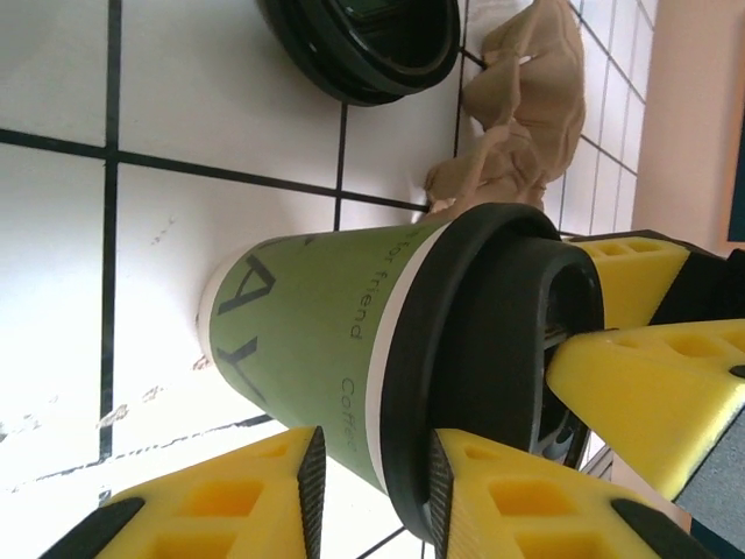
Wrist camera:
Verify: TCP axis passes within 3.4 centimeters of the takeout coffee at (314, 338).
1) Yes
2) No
1
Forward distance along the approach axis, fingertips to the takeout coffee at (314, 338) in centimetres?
3 centimeters.
